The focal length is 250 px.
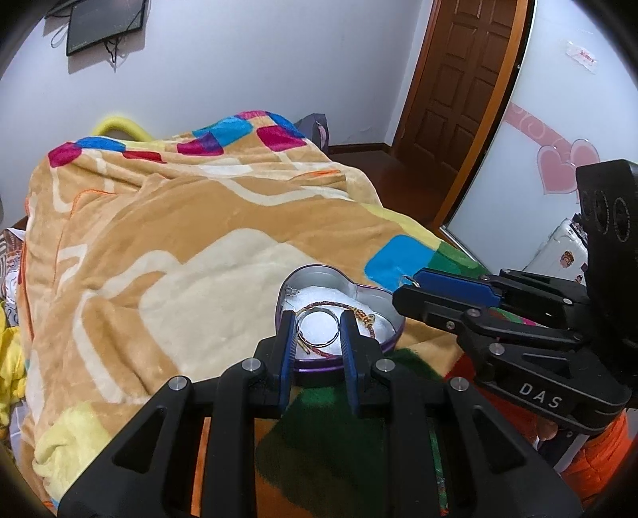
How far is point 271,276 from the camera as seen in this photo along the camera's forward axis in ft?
0.768

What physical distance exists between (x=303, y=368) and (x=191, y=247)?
168 mm

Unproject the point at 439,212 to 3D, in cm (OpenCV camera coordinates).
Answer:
(62.5, -23.2, 116.3)

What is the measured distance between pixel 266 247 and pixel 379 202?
0.350 m

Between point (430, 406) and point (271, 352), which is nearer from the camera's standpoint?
point (430, 406)

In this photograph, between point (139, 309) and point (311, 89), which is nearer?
point (139, 309)

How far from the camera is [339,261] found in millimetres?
258

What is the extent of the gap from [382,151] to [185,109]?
1718 millimetres

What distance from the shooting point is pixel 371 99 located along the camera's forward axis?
5.201ft

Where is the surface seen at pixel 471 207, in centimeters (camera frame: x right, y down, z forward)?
(74.9, -24.2, 102.8)

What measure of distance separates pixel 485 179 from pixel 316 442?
1.201 metres

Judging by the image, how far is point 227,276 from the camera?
22.4 cm

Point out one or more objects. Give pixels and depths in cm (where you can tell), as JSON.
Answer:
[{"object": "brown door", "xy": [463, 88], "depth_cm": 120.6}, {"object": "red braided bracelet", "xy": [342, 305]}, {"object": "purple heart-shaped tin", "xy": [388, 308]}, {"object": "patterned orange blanket", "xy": [168, 239], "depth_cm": 22.2}, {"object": "silver ring", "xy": [318, 330]}]

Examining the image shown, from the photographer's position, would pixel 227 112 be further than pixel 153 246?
Yes

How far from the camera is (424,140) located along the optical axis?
1.687 m

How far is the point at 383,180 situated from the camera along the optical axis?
66.14 inches

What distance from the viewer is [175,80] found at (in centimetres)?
80.9

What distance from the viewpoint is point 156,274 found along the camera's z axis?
202 mm
